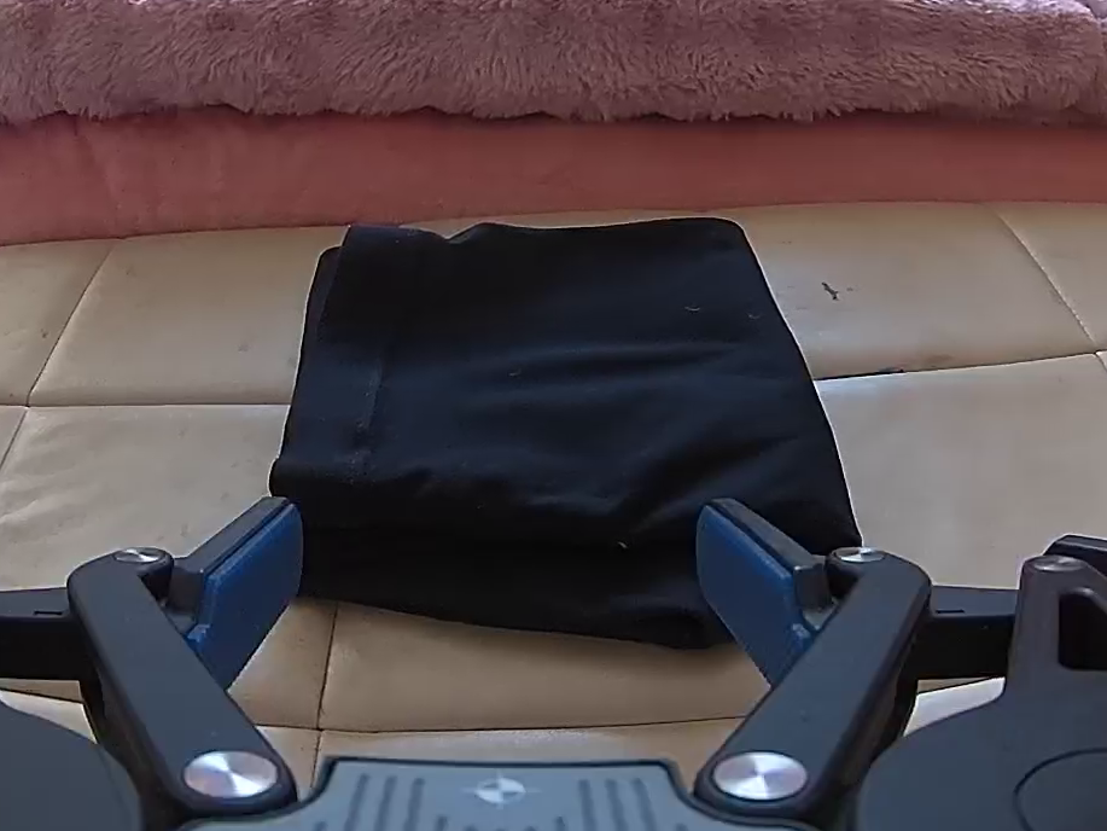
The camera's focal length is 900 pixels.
<question>I'm curious how wide the black pants at pixel (x=553, y=410) is. Measure in mm.</question>
<answer>229</answer>
<question>Estimate the camera's range to the black pants at pixel (x=553, y=410). Measure in mm.</question>
<answer>377</answer>
<question>how far between the cream cushion at pixel (x=1097, y=448) and the black pants at pixel (x=553, y=410)
Measure in mm.</question>
<answer>277</answer>
<question>What's the range from the camera to the cream cushion at pixel (x=1097, y=448) in mm?</question>
<answer>368</answer>
